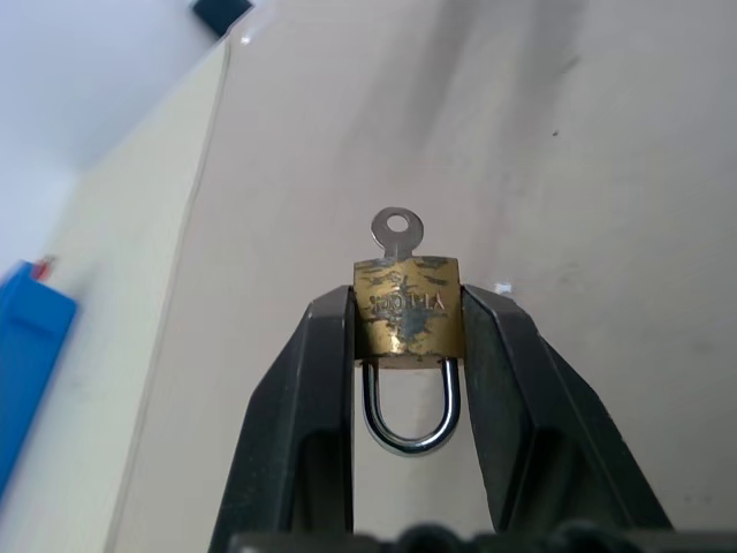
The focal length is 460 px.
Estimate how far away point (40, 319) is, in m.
0.405
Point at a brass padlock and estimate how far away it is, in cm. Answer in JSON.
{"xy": [408, 296], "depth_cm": 8.8}
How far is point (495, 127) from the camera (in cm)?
18.9
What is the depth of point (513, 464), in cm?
6.4
